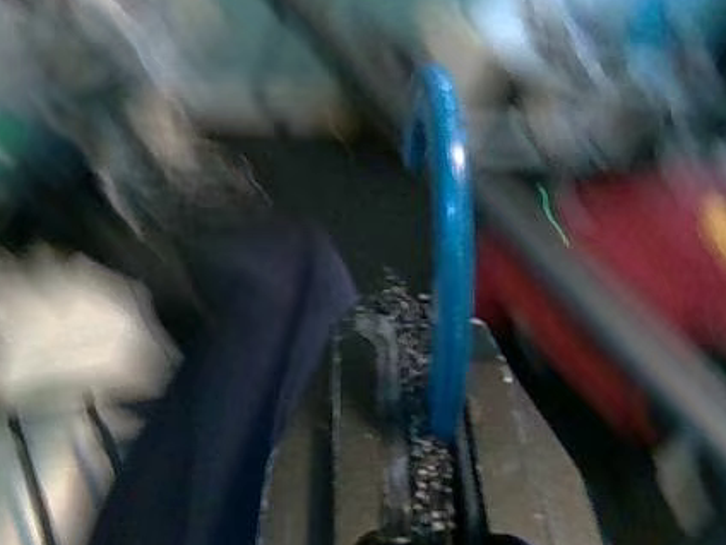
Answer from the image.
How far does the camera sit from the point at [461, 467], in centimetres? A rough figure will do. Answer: Around 7 cm.
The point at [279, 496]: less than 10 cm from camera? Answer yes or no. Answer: yes
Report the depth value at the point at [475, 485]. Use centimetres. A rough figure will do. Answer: Maybe 7 cm.
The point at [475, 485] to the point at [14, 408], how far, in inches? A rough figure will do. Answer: The distance is about 44 in.
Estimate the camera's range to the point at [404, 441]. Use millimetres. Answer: Roughly 76 mm.
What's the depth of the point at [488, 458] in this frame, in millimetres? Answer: 70 mm or so.
